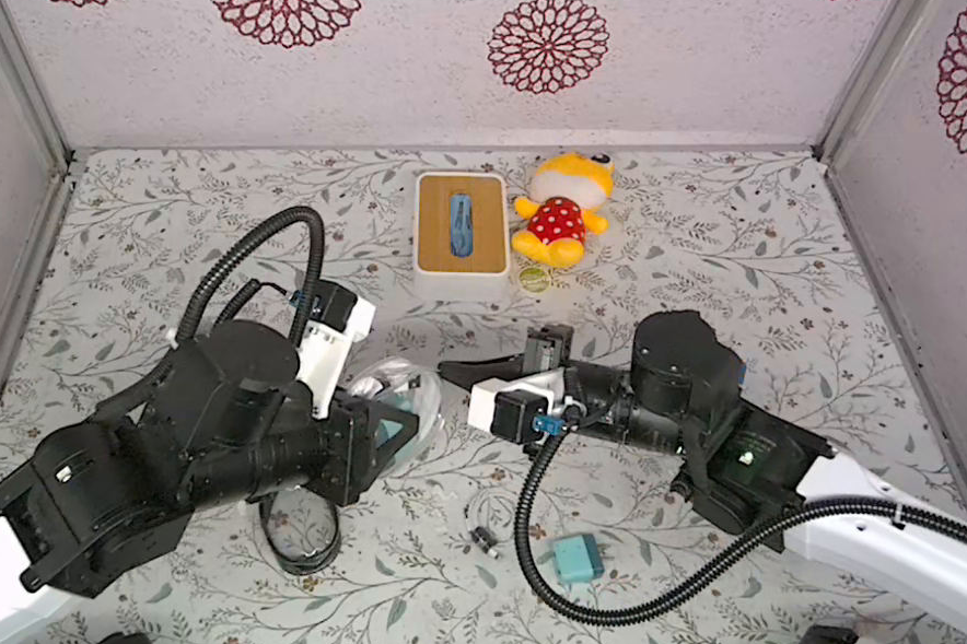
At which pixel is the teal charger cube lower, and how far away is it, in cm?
(577, 558), 84.4 cm
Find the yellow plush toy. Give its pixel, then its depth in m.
(556, 211), 1.083 m
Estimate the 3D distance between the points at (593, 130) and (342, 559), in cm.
74.3
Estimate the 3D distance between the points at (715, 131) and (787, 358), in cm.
40.1
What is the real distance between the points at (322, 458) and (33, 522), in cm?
18.8
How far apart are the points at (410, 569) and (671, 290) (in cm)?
50.0
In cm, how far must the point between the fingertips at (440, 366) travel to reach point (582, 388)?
12.3
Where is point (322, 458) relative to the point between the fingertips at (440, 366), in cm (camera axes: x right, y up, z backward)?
-8.6, -4.3, 12.0
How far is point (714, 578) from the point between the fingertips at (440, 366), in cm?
25.7
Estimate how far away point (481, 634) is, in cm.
81.0
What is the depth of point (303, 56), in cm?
115.1
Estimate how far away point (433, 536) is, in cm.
87.4
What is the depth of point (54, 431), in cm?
47.4
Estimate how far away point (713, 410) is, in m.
0.55
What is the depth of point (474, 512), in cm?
87.8
